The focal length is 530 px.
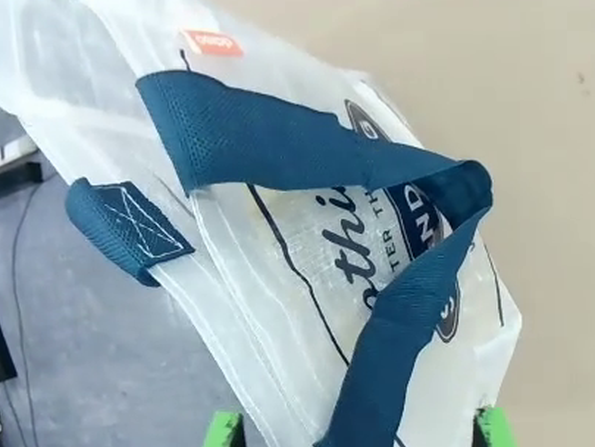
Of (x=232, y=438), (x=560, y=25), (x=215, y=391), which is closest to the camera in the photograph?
(x=232, y=438)

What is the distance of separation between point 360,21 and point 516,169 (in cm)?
17.5

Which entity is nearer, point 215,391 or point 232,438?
point 232,438

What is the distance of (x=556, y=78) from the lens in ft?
1.245

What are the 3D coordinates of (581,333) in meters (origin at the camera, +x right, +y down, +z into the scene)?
(0.231, 0.086, 0.383)

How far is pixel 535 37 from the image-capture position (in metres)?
0.382

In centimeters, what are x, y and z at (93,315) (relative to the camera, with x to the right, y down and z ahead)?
(-62.5, 26.1, 151.7)

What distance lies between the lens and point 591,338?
1.250ft

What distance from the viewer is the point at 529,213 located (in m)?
0.391

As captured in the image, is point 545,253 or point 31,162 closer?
point 545,253

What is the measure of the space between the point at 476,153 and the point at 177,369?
1223 mm

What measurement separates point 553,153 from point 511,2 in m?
0.130

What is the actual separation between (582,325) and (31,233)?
163.3 centimetres

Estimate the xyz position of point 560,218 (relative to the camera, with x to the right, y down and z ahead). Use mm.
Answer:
(207, -8, 384)

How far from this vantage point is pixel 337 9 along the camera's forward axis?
42.2 centimetres

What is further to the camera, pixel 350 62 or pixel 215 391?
pixel 215 391

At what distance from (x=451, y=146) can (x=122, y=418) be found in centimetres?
144.0

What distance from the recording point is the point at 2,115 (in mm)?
1626

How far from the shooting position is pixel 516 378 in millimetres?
398

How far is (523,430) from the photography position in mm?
398

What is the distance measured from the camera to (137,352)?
57.78 inches

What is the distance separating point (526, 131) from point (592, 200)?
7.7 centimetres

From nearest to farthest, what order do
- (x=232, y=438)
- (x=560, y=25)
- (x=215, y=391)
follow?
(x=232, y=438)
(x=560, y=25)
(x=215, y=391)
